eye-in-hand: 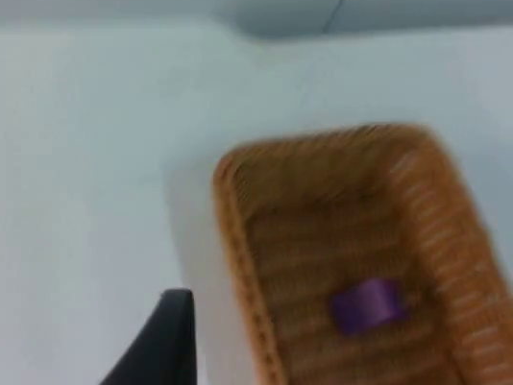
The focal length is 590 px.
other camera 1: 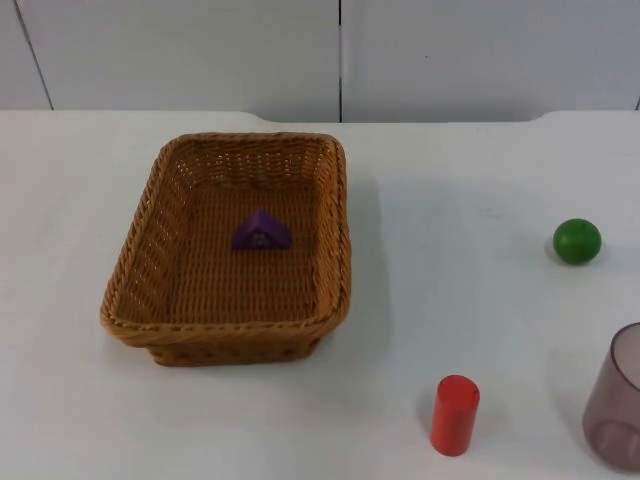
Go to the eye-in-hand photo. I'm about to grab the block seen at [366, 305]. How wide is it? Close to 0.031 m.
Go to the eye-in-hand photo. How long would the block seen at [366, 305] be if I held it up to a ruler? Around 0.054 m, longest side.
